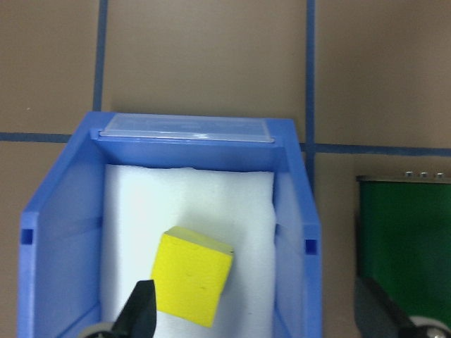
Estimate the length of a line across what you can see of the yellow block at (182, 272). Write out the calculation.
Real size ≈ 5.9 cm
Endpoints: (153, 263), (224, 287)
Size in pixels = √((224 - 153)² + (287 - 263)²) = 75 px
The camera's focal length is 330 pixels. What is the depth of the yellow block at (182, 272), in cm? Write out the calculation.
Distance = focal length × real size / size in pixels = 330 × 5.9 / 75 = 26.0 cm
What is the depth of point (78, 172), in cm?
27.6
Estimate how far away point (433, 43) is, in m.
0.368
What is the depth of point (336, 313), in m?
0.346
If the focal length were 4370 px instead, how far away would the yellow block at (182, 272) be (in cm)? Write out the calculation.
Distance = focal length × real size / size in pixels = 4370 × 5.9 / 75 = 343.8 cm
